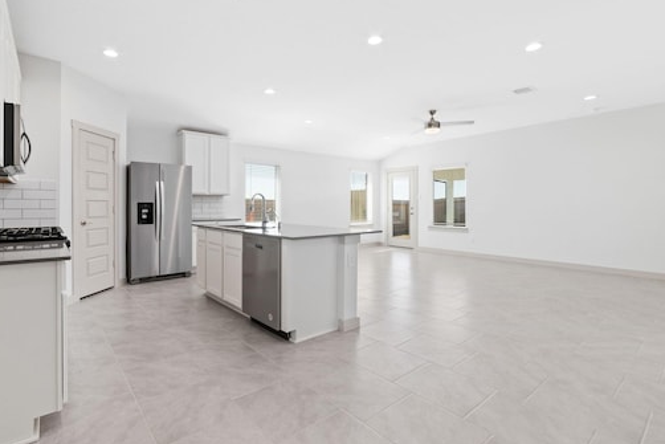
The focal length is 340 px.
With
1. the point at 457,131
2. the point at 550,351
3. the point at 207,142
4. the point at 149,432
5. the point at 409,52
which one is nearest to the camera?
the point at 149,432

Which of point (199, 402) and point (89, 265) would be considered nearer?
point (199, 402)

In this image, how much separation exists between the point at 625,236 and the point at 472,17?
5070 millimetres

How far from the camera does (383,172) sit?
966 centimetres

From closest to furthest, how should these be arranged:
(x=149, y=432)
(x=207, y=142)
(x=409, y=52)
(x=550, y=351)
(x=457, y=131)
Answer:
(x=149, y=432) → (x=550, y=351) → (x=409, y=52) → (x=207, y=142) → (x=457, y=131)

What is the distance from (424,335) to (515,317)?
1.22 m

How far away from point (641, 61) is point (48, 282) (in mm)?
5812

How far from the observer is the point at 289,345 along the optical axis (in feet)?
9.08

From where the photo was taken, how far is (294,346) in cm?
274

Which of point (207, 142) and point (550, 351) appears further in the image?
point (207, 142)

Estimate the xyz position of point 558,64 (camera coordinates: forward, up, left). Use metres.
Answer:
(4.01, 1.80, -2.53)

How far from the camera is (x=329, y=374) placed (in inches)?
91.2

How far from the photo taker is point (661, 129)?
222 inches

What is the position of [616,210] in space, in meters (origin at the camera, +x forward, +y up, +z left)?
(6.04, 0.21, -4.67)

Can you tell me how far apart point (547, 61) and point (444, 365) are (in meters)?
3.52

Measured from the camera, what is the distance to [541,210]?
6.82 m

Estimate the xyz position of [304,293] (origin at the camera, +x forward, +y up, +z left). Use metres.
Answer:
(2.87, -0.60, 0.26)

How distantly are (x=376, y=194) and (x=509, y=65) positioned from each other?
5.85 meters

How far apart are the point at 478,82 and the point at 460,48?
1174 millimetres

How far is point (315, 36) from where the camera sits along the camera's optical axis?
10.3ft

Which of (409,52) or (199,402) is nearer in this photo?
(199,402)

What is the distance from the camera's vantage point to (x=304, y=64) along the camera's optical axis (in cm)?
376

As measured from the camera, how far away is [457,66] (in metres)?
3.99
